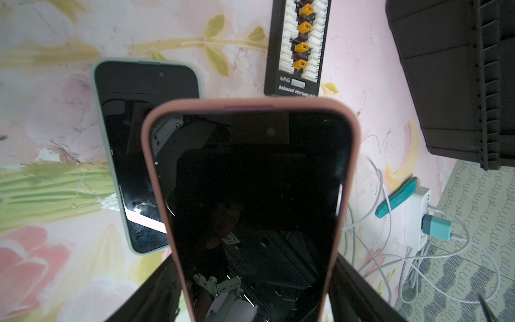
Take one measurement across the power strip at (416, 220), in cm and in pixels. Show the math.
True span: about 15.9 cm
Edge pixels: (414, 248), (419, 186)
Span in the image = sqrt((419 - 414)^2 + (248 - 186)^2) = 62 px
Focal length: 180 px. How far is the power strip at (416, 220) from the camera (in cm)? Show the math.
Distance from the camera = focal length * true span / span in the image = 180 * 15.9 / 62 = 46.2 cm
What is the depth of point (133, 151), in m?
0.145
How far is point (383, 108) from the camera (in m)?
0.326
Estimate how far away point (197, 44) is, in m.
0.163
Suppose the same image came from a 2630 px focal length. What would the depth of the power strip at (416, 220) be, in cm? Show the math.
Distance from the camera = focal length * true span / span in the image = 2630 * 15.9 / 62 = 674.5 cm
